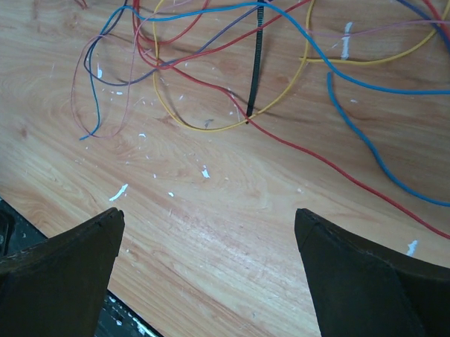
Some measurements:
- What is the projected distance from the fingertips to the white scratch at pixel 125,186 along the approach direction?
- About 0.109 m.
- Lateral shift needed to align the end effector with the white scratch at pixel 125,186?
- Left 0.083 m.
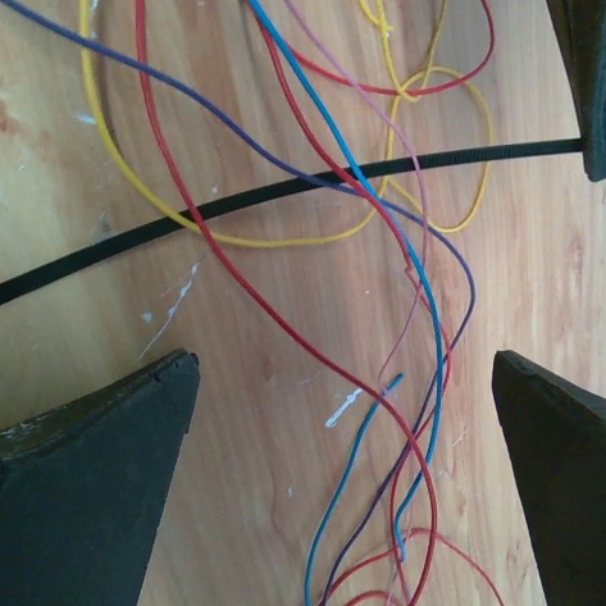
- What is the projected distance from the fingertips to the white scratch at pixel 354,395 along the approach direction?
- About 0.024 m.
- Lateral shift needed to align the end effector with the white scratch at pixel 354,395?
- Right 0.010 m.
